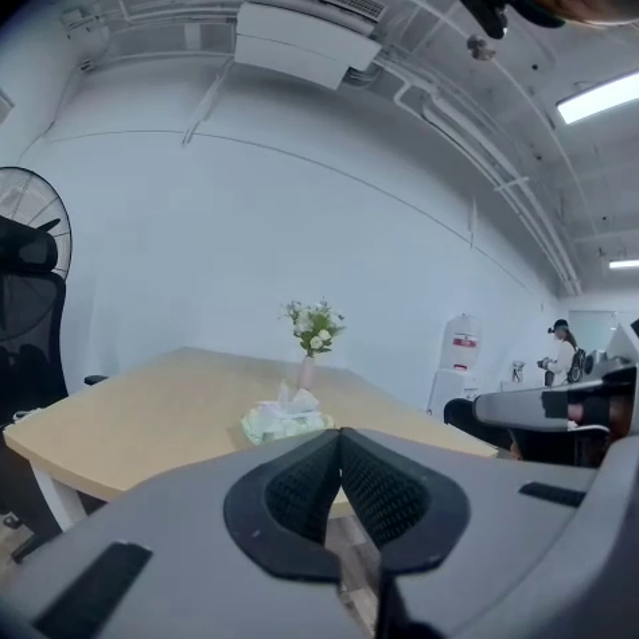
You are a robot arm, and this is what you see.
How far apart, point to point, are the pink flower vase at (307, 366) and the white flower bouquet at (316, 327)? 16.0 centimetres.
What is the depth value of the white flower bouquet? 66.2 centimetres.
